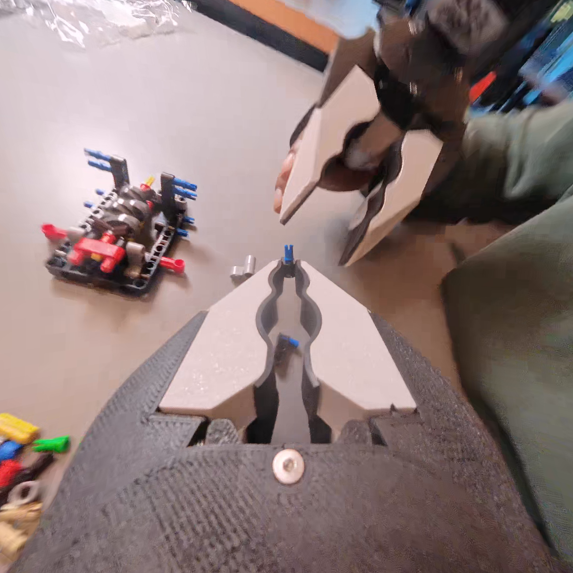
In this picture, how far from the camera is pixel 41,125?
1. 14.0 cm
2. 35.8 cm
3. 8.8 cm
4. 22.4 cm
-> 4. 22.4 cm
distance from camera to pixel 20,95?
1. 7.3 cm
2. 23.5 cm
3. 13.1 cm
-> 2. 23.5 cm
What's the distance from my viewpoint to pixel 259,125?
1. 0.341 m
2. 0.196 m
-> 1. 0.341 m
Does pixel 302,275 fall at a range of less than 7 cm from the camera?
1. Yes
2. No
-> 2. No
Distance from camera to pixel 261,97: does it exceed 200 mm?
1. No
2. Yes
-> 2. Yes
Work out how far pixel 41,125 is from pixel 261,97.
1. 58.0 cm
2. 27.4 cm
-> 2. 27.4 cm
